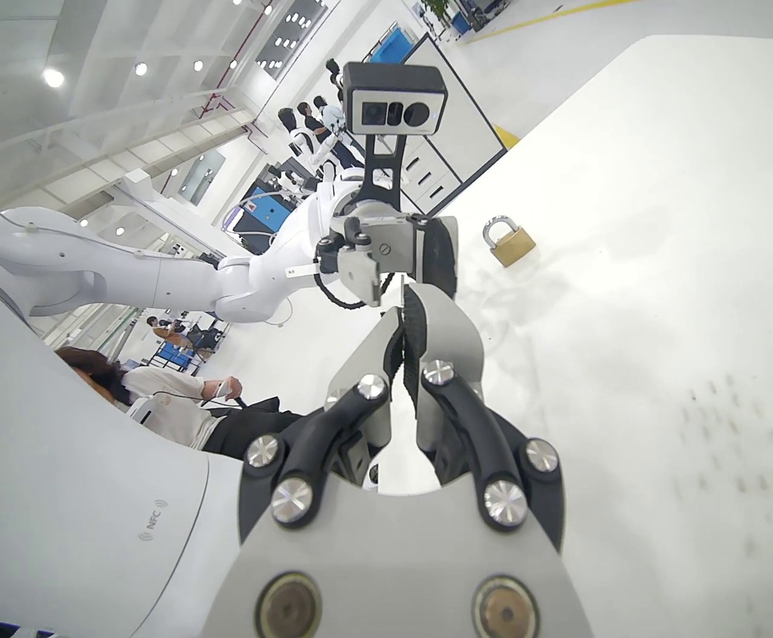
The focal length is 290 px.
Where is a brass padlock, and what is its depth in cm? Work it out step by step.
Position in the image: (516, 242)
Endpoints: (491, 251), (520, 226)
Size in pixels = sqrt((520 - 491)^2 + (251 - 226)^2) = 38 px
Actual size ≈ 4.2 cm
Distance = focal length * actual size / size in pixels = 290 * 4.2 / 38 = 32.1 cm
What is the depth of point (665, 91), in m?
0.31
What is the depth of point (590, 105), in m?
0.40
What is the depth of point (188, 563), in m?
0.27
